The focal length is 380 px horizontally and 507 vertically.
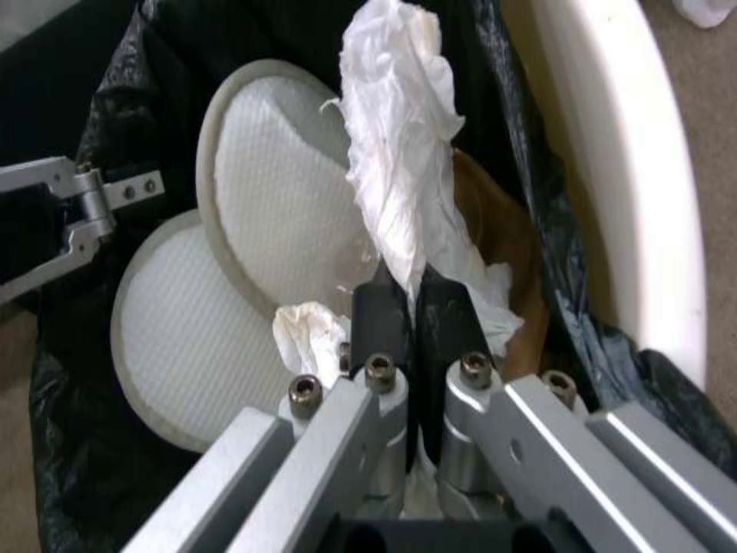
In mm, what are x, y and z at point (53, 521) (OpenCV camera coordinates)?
(-143, 82, 168)

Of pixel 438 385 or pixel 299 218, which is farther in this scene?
pixel 299 218

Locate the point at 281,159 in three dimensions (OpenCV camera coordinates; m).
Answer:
(-0.049, -0.049, 0.206)

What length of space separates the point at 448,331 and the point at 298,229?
13.3 cm

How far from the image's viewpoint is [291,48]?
221mm

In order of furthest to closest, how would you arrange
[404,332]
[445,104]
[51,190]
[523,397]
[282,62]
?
[282,62] > [51,190] > [445,104] > [404,332] > [523,397]

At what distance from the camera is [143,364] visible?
209mm

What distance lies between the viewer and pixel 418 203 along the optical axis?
0.121 m

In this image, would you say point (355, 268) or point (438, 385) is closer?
point (438, 385)

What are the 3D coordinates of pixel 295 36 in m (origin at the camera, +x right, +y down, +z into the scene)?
(-0.043, -0.106, 0.216)

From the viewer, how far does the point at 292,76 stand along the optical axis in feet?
0.702

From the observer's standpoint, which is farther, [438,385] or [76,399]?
[76,399]

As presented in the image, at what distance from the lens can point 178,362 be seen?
0.214 m

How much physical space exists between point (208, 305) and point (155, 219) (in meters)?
0.053

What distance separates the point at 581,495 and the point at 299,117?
0.191 meters

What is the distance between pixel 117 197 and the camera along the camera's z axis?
0.204 metres

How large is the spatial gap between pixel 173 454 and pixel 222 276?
8.3cm

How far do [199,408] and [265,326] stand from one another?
5.1 cm

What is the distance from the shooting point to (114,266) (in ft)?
0.693

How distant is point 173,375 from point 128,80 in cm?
12.3

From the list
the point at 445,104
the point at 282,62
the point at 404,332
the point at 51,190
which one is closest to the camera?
the point at 404,332

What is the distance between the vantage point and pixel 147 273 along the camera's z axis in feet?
0.690

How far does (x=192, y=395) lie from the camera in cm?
21.6
